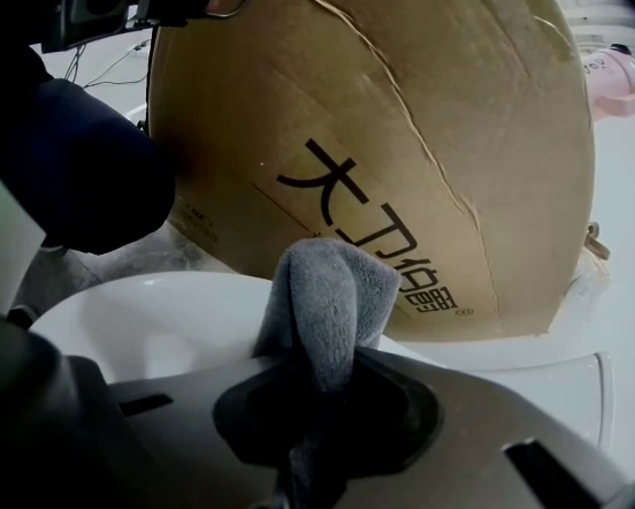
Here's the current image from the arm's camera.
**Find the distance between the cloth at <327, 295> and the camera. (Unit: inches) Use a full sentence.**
From the viewpoint of this photo, the cloth at <327, 295> is 3.6 inches away.

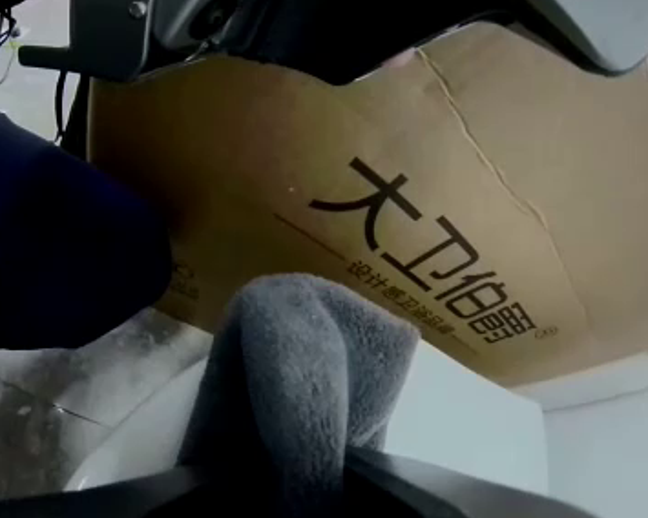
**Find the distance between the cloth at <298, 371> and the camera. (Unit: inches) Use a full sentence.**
From the viewpoint of this photo, the cloth at <298, 371> is 3.3 inches away.

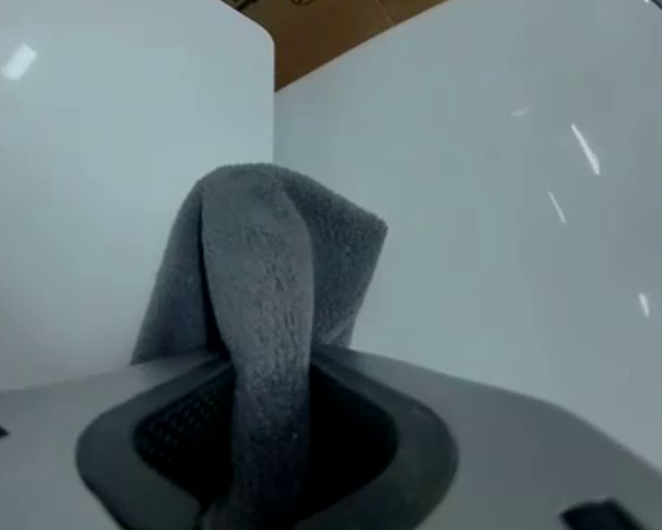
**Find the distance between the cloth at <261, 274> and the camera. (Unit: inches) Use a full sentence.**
From the viewpoint of this photo, the cloth at <261, 274> is 3.6 inches away.

